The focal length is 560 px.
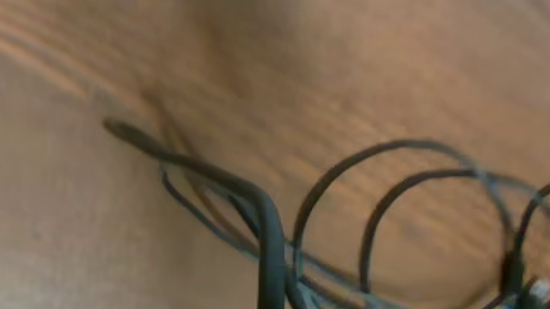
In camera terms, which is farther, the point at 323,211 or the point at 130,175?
the point at 323,211

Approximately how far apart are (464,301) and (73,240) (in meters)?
0.268

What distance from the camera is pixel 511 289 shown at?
0.408 meters

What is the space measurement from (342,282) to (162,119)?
0.516ft

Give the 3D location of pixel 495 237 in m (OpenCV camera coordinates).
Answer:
(0.164, 0.062, 0.414)

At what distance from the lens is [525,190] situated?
0.430 m

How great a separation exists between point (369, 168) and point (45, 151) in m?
0.211

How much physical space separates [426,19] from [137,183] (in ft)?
0.824

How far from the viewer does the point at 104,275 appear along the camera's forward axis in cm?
32.4

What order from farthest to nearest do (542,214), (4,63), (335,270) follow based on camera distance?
(542,214)
(335,270)
(4,63)

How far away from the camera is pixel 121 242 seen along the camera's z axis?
0.330 metres

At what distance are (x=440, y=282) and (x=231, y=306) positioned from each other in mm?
151

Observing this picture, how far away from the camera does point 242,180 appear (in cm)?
36.0

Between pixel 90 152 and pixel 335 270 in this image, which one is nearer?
pixel 90 152

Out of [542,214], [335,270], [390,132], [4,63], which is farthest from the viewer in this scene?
[542,214]

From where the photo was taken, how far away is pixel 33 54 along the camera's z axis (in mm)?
338

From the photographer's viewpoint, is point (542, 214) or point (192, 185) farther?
point (542, 214)

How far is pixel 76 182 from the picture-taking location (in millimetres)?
330

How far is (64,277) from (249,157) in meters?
0.134

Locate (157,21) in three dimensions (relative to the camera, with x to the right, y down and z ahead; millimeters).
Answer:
(-76, -85, 367)

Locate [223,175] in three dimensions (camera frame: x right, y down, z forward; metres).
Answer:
(-0.033, 0.013, 0.352)

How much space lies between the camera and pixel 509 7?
0.464m

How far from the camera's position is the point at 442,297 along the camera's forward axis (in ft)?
1.277
